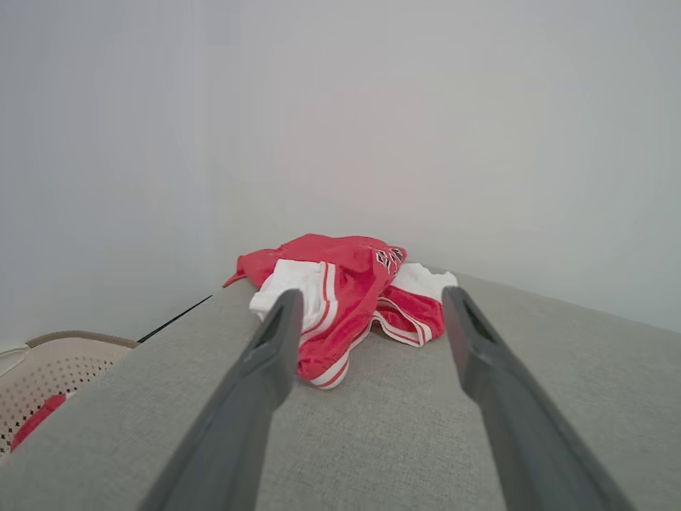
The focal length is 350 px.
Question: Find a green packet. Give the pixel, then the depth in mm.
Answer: No green packet in view.

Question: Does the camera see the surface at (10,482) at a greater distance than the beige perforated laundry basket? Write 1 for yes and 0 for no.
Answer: 0

